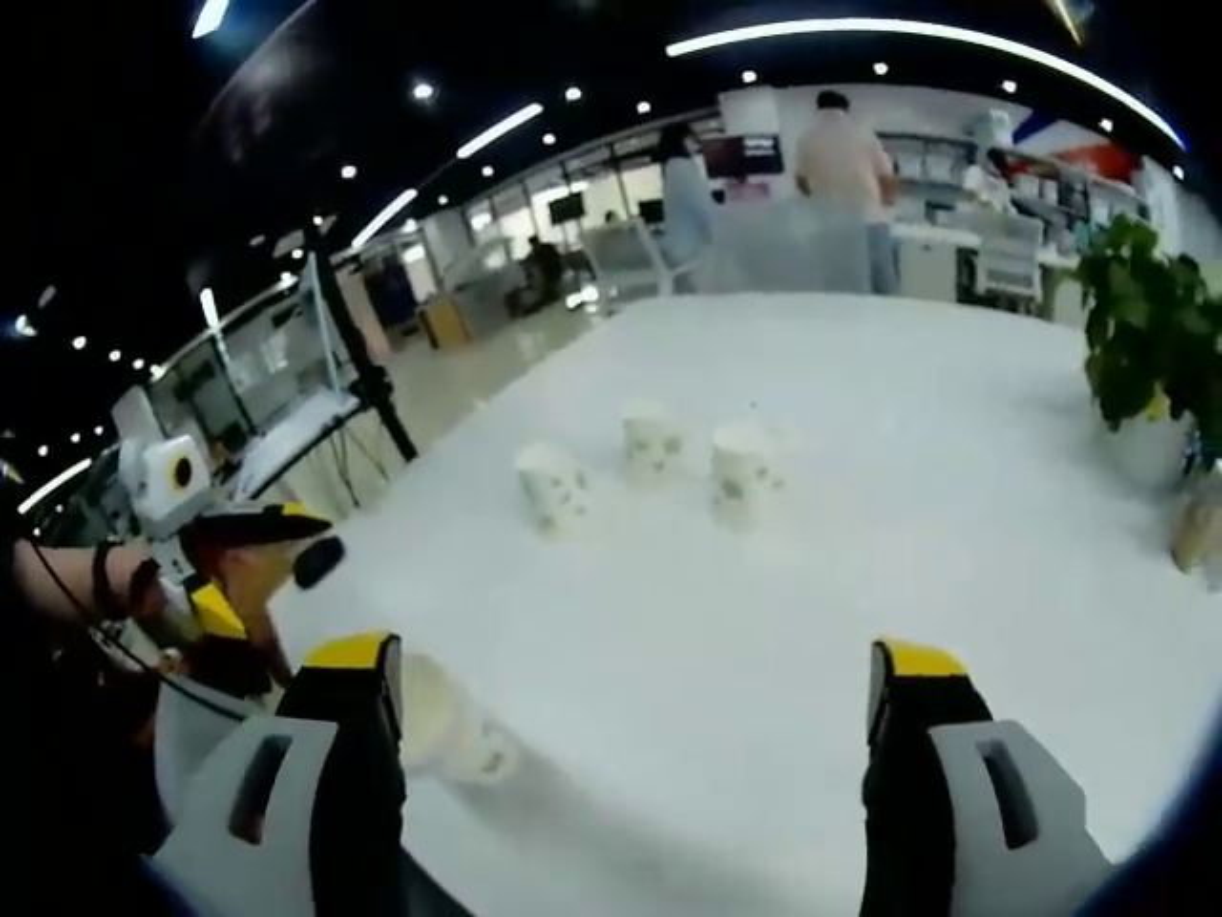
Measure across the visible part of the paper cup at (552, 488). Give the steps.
Actual size ≈ 5.9 cm
Opposite edges: (527, 496), (587, 478)
Size in pixels = √((587 − 527)² + (496 − 478)²) = 63 px
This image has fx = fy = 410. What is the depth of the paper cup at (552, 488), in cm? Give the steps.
Depth = focal length × actual size / size in pixels = 410 × 5.9 / 63 = 38.4 cm
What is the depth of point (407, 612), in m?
0.345
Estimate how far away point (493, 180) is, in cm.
463.0
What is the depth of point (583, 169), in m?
4.453
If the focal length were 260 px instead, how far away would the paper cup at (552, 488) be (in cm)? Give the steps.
Depth = focal length × actual size / size in pixels = 260 × 5.9 / 63 = 24.3 cm
